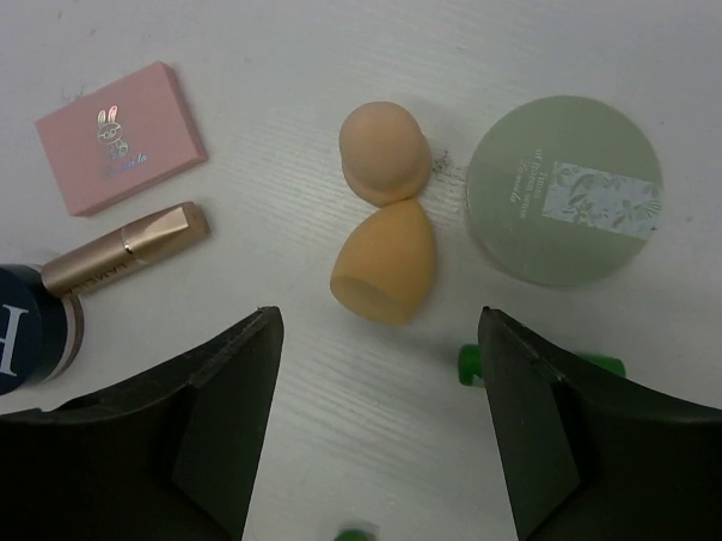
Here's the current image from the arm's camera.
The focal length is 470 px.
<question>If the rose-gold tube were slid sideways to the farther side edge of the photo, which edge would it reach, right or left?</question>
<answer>right</answer>
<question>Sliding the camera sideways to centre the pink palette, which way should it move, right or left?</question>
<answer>left</answer>
